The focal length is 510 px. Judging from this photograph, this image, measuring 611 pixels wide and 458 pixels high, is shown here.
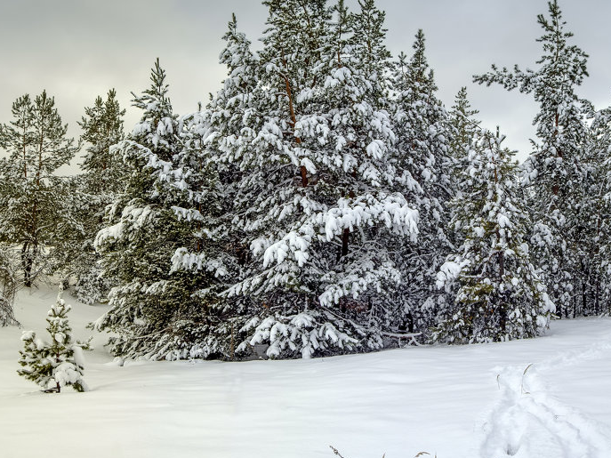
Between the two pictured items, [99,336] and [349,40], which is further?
[99,336]

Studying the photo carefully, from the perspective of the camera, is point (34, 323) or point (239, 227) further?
point (34, 323)

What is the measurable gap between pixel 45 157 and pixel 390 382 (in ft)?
77.8

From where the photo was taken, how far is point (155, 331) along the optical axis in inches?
591

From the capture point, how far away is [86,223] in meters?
26.0

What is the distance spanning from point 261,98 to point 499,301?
850 centimetres

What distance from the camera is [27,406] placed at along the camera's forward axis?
7.21m

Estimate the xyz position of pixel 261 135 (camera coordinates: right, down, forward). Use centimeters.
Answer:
(-111, -230, 1251)

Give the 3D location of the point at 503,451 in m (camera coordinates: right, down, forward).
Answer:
(1.87, 2.11, 5.07)

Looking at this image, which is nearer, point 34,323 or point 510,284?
point 510,284

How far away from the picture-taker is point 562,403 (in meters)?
6.44

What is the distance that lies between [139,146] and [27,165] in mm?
14997

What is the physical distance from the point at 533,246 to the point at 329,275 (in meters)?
11.5

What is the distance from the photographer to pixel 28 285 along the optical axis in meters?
25.4

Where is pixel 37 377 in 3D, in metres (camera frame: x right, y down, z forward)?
(-4.54, 2.51, 8.52)

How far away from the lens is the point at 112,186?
82.7 feet

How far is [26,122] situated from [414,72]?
19836mm

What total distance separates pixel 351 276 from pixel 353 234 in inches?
94.1

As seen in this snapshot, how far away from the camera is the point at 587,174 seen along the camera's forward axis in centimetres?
2229

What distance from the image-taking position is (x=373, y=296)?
48.4 ft

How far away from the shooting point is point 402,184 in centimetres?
1544
